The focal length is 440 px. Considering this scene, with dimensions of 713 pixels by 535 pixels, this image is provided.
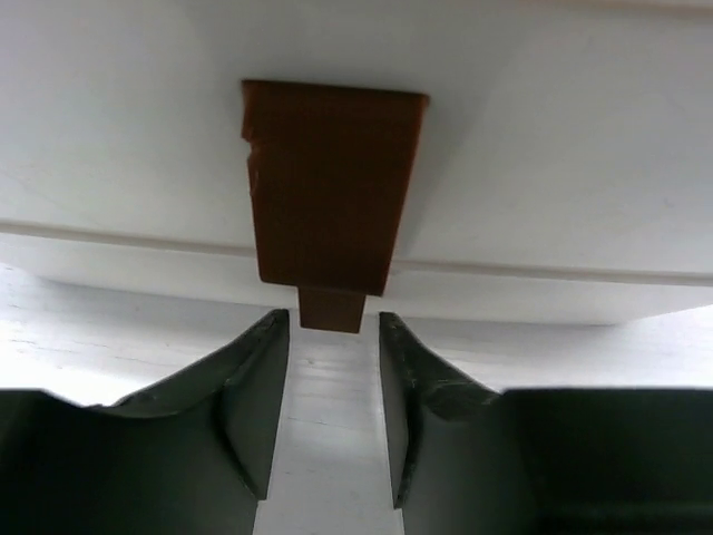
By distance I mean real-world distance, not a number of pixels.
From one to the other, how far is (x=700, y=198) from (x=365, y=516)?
0.144m

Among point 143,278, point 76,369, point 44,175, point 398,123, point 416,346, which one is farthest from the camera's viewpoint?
point 76,369

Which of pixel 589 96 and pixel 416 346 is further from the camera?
pixel 416 346

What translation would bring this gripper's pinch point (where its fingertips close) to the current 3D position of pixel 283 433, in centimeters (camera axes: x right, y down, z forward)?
(-1.9, 4.5, 1.7)

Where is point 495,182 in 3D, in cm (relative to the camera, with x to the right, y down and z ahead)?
(2.4, -1.5, 7.2)

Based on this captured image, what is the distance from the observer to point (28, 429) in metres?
0.036

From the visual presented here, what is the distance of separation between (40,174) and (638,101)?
9.8 cm

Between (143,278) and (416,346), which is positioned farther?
(143,278)

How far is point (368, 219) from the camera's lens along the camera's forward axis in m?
0.061

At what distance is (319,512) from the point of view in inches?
6.31

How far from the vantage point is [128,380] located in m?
0.169

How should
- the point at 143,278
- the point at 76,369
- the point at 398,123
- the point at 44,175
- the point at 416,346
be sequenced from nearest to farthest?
the point at 398,123 → the point at 44,175 → the point at 416,346 → the point at 143,278 → the point at 76,369

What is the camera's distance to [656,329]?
0.181 m

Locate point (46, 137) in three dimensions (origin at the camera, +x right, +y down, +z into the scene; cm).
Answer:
(-4.9, -2.2, 7.0)

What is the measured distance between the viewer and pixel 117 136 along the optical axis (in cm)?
6.8

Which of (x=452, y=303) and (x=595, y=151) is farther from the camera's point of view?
(x=452, y=303)

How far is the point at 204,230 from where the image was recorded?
99mm

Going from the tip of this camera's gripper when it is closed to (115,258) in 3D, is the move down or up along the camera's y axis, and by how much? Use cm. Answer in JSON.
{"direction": "up", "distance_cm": 2.1}

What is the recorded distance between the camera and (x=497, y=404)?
1.51 inches

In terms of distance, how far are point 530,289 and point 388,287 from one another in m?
0.040

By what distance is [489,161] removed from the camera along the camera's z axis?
2.63 inches

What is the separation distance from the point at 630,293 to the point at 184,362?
0.154 meters

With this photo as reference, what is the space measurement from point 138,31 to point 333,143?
1.00 inches

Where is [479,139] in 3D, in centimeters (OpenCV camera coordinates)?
(1.9, -1.9, 6.2)

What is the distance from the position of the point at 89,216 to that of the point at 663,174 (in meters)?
0.111

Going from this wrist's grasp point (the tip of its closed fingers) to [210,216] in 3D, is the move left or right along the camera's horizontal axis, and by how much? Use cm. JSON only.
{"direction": "left", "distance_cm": 2.4}

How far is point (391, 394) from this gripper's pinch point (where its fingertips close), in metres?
0.055
